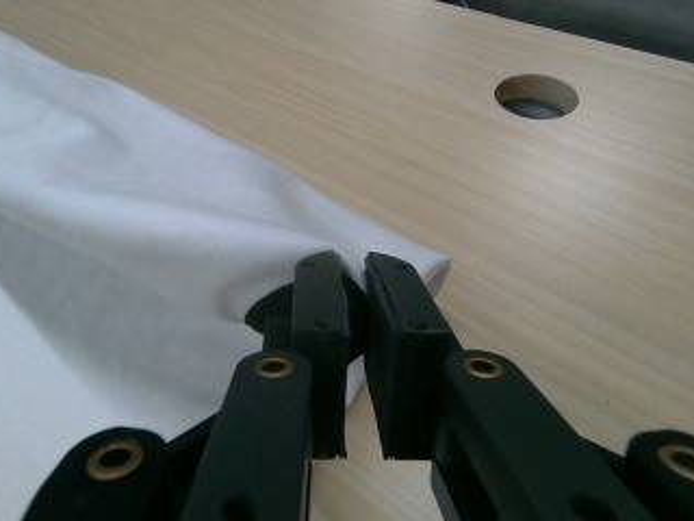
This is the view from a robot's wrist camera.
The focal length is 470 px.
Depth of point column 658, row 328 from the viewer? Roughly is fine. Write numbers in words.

Two hundred nine millimetres

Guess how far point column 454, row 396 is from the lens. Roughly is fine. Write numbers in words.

Sixty-nine millimetres

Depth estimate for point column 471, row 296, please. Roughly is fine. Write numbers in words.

Two hundred twenty millimetres

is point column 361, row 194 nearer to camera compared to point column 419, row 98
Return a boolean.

True

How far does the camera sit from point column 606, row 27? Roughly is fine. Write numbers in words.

One thousand six hundred ninety millimetres

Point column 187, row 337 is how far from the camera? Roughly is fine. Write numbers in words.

Two hundred millimetres

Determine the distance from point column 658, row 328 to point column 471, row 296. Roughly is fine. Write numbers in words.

Seventy-five millimetres

